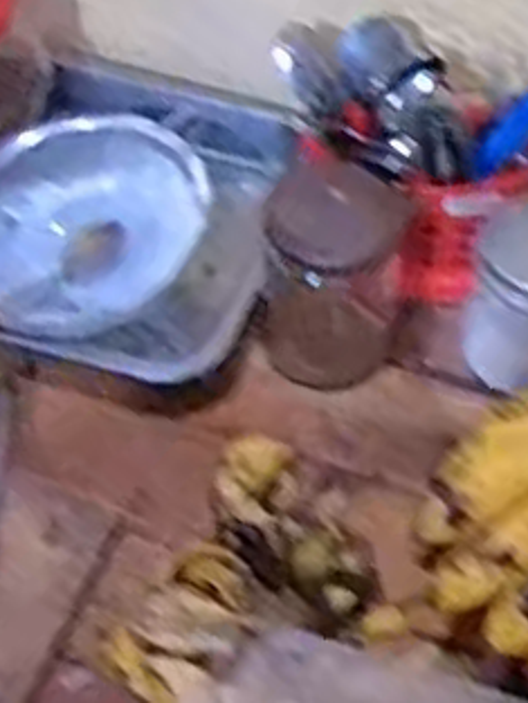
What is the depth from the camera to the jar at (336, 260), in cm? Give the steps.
Edges: (346, 160), (309, 386)
Physical size parallel to the image plane ≈ 14.2 cm
Size in pixels = √((346 - 309)² + (386 - 160)²) = 229 px
Focal length ≈ 1320 px
Depth = focal length × physical size / size in pixels = 1320 × 14.2 / 229 = 81.9 cm
